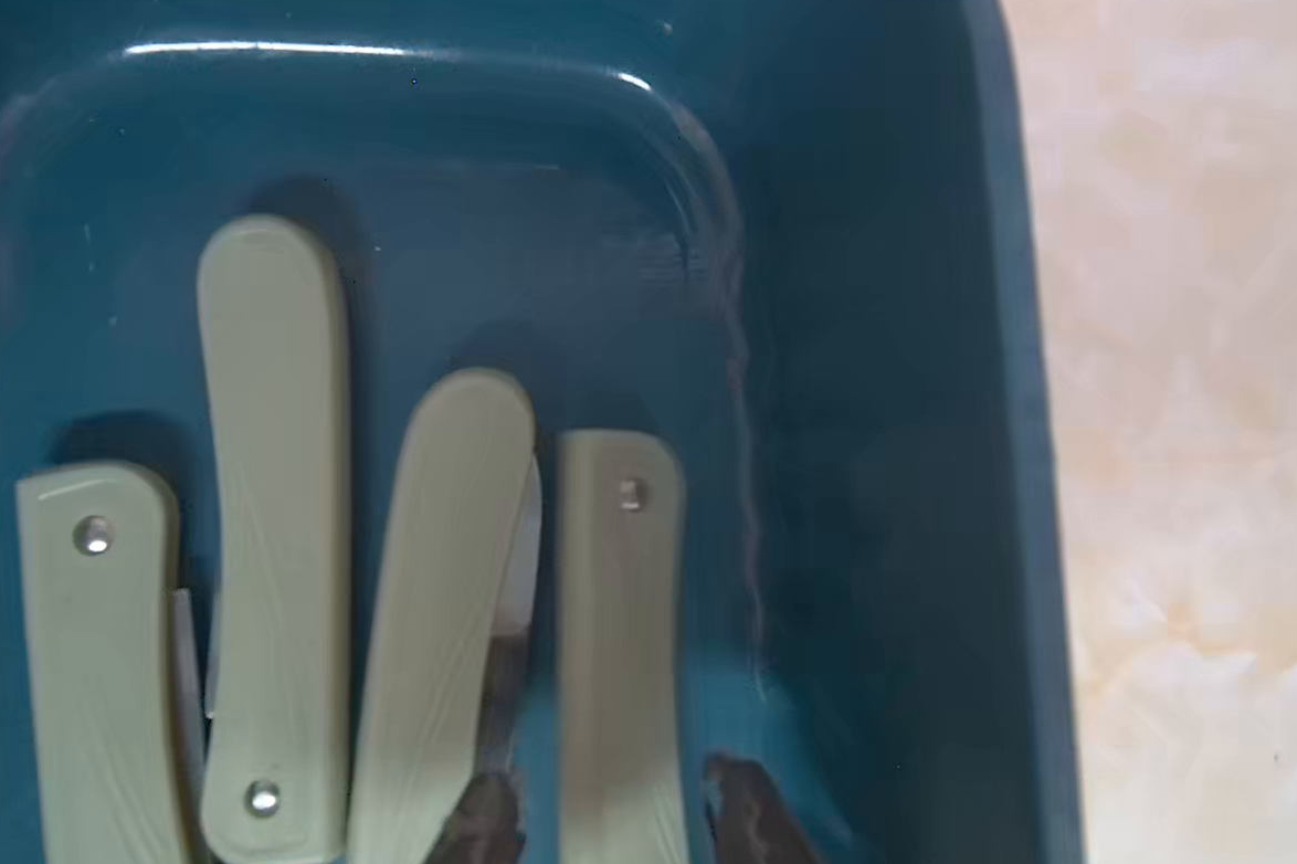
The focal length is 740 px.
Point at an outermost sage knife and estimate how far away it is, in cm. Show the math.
Location: (621, 580)
Edges: (559, 757), (680, 752)
Apparent size = √((680 − 559)² + (757 − 752)²) = 121 px
Actual size ≈ 2.1 cm
Depth = focal length × actual size / apparent size = 740 × 2.1 / 121 = 12.8 cm
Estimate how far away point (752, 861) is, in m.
0.078
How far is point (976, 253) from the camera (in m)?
0.090
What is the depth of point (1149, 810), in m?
0.152
